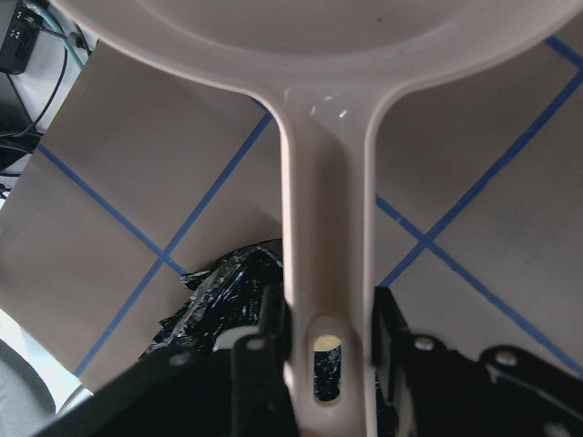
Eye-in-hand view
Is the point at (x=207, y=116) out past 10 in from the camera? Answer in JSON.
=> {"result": true}
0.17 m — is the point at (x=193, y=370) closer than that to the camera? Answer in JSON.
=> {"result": true}
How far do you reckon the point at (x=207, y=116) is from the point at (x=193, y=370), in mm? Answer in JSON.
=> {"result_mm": 473}
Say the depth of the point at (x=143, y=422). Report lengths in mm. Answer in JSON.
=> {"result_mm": 88}
